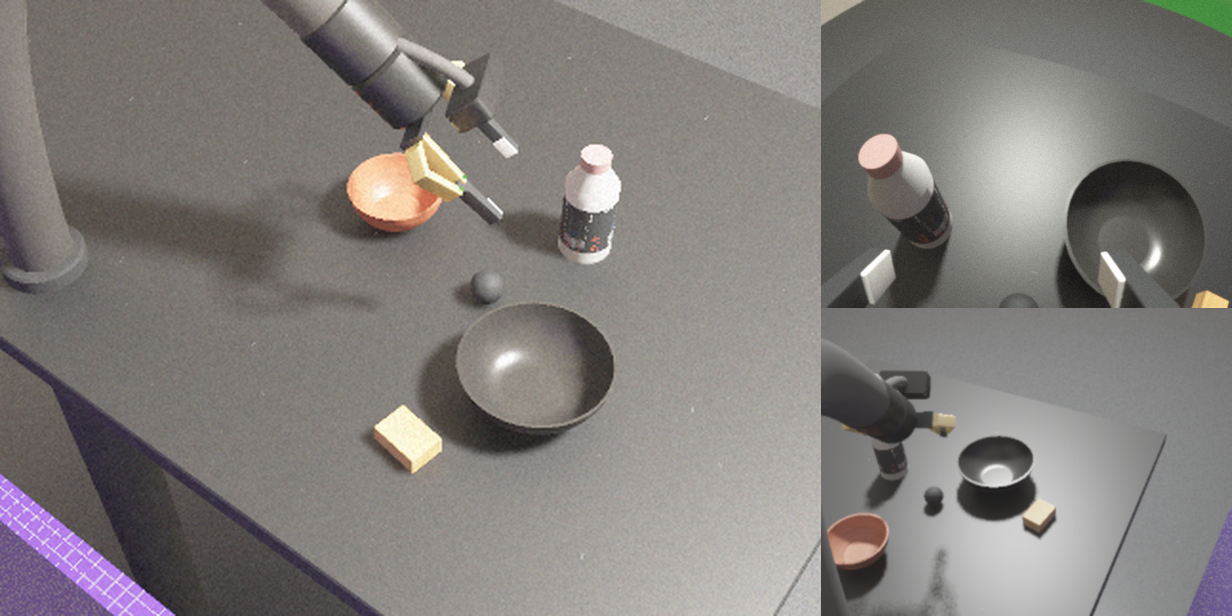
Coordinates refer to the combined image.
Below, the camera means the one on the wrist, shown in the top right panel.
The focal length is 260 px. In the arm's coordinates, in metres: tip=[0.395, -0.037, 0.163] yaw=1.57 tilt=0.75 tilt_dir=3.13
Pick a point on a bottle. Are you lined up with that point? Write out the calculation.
Bottle: pixel (905, 192)
Going straight down, the gripper lands at: (1005, 299)
Gap right in the picture ≈ -0.070 m
Gap up in the picture ≈ 0.063 m
Picture right, in the arm's axes = (cos(yaw), sin(yaw)) = (cos(1.57), sin(1.57)) = (0.001, 1.000)
Picture up, in the arm's axes = (-sin(yaw), cos(yaw)) = (-1.000, 0.001)
Move = gap right × picture right + gap up × picture up = -0.070 × (0.001, 1.000) + 0.063 × (-1.000, 0.001) = (-0.063, -0.070) m
New position = tip + move = (0.395, -0.037) + (-0.063, -0.070) = (0.332, -0.107) m
Length of the move = √((-0.063)² + (-0.070)²) = 0.094 m
Lined up (within 0.02 m)? 0.094 ≥ 0.02, so no
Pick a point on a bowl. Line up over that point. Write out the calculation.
Bowl: pixel (1135, 223)
Going straight down, the gripper lands at: (1005, 299)
Gap right in the picture ≈ 0.139 m
Gap up in the picture ≈ 0.074 m
Picture right, in the arm's axes = (cos(yaw), sin(yaw)) = (cos(1.57), sin(1.57)) = (0.001, 1.000)
Picture up, in the arm's axes = (-sin(yaw), cos(yaw)) = (-1.000, 0.001)
Move = gap right × picture right + gap up × picture up = 0.139 × (0.001, 1.000) + 0.074 × (-1.000, 0.001) = (-0.074, 0.139) m
New position = tip + move = (0.395, -0.037) + (-0.074, 0.139) = (0.321, 0.102) m
Length of the move = √((-0.074)² + 0.139²) = 0.157 m
Lined up already (within 0.02 m)? 0.157 ≥ 0.02, so no
